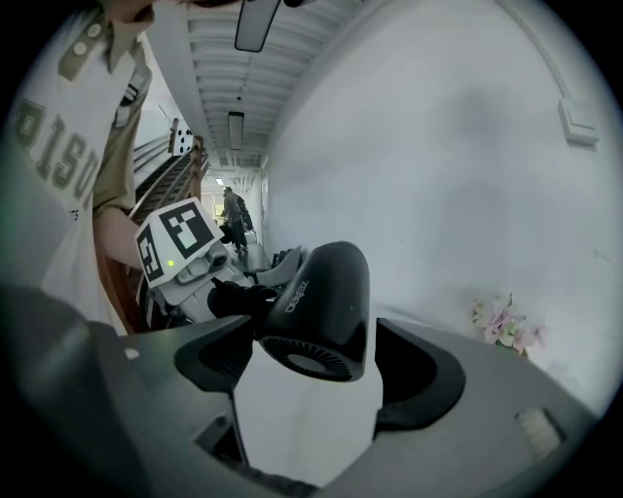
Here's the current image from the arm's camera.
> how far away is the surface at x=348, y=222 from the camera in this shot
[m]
0.707 m
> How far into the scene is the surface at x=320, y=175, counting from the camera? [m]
0.894 m
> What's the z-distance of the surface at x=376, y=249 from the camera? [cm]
57.3 cm
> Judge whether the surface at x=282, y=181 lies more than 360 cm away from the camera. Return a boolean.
false
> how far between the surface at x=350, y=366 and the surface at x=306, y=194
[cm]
115.0 cm
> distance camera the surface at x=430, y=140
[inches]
12.3 in
